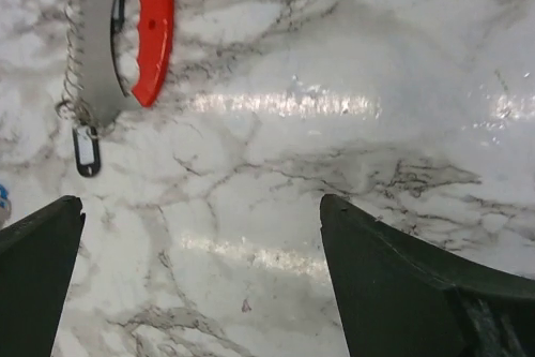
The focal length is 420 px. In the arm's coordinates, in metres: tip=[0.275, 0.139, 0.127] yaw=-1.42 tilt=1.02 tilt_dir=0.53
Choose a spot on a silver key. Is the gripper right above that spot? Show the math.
Silver key: at (2, 212)
Going straight down, the gripper lands at: (309, 187)
Offset right in the image ≈ -0.302 m
Offset up in the image ≈ -0.029 m
Image right, in the arm's axes = (cos(yaw), sin(yaw)) = (cos(-1.42), sin(-1.42)) = (0.150, -0.989)
Image up, in the arm's axes = (-sin(yaw), cos(yaw)) = (0.989, 0.150)
Move = offset right · image right + offset up · image up = -0.302 · (0.150, -0.989) + (-0.029) · (0.989, 0.150) = (-0.074, 0.294) m
New position = tip + move = (0.275, 0.139) + (-0.074, 0.294) = (0.201, 0.433) m
Length of the move = √((-0.074)² + 0.294²) = 0.303 m
Lined up (within 0.02 m)? 0.303 ≥ 0.02, so no
